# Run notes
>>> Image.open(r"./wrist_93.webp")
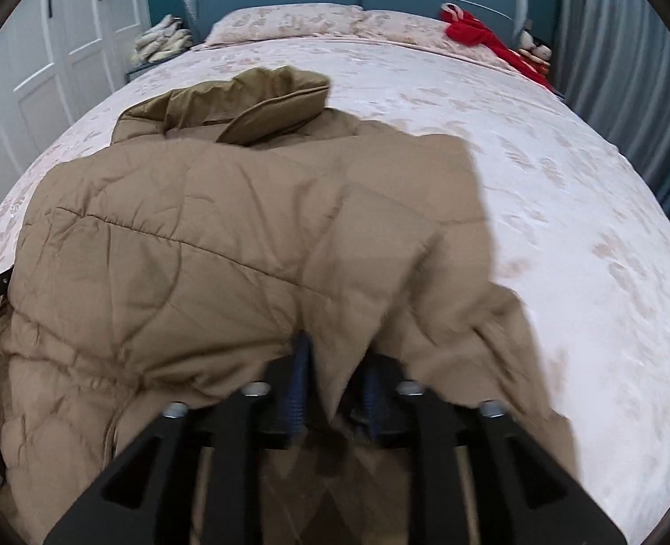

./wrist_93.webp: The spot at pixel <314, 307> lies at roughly 113 mm from the camera.
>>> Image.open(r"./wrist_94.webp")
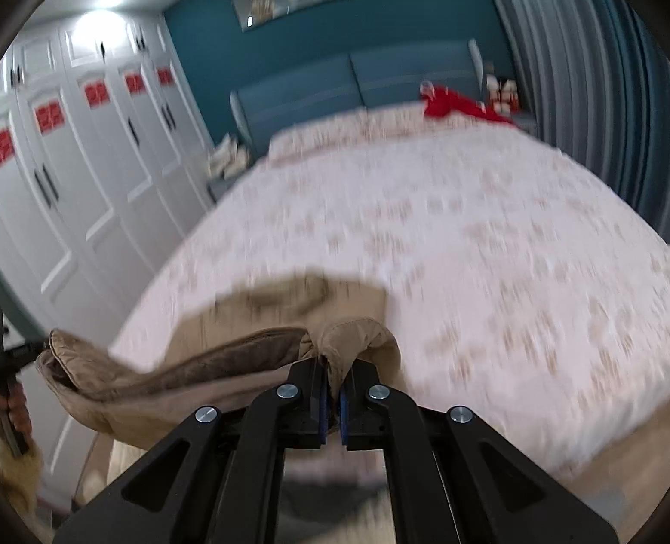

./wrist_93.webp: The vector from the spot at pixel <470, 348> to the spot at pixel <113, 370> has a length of 171 mm.
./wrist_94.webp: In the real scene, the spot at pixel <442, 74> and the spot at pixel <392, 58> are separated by 359 mm, point to point.
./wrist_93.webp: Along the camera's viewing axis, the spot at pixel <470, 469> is 56 mm out.
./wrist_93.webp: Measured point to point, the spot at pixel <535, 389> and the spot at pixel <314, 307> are 116 mm apart.
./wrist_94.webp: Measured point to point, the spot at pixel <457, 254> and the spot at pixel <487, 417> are 336 mm apart.
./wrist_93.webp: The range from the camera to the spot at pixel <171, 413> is 62 mm.
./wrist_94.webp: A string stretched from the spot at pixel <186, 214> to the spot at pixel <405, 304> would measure 1850 mm.
